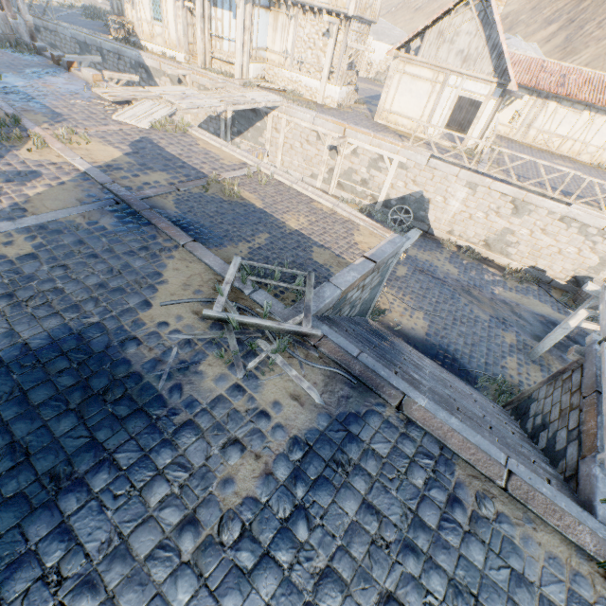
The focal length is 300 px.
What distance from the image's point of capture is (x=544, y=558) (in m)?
3.17

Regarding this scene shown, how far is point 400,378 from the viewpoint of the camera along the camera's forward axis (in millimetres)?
4469

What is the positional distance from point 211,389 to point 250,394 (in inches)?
19.2

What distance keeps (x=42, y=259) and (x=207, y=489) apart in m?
4.47

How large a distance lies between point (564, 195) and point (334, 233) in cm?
1308

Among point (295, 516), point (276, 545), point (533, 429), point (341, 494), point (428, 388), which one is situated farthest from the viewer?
point (533, 429)

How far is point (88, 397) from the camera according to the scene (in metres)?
3.46

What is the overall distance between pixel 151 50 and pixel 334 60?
12.2 metres

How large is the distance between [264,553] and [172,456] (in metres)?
1.29

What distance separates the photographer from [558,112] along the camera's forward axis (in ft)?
65.8

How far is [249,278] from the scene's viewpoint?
5270 millimetres

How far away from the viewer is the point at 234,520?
9.52 feet

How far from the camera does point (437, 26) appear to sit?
549 inches

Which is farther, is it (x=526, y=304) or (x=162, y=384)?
(x=526, y=304)

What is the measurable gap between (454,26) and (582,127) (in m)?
13.1

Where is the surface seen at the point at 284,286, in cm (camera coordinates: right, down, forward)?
(-34, -30, 554)

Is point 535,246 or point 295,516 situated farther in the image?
point 535,246

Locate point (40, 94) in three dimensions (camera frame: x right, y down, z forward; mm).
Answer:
(-8821, -7009, 10172)

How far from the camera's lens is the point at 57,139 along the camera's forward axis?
25.5 feet

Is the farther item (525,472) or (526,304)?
(526,304)

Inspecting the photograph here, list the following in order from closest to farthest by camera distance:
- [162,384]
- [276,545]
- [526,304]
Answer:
1. [276,545]
2. [162,384]
3. [526,304]

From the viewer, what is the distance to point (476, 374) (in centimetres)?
930

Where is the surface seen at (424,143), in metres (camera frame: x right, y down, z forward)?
(6.31, -8.28, 15.72)
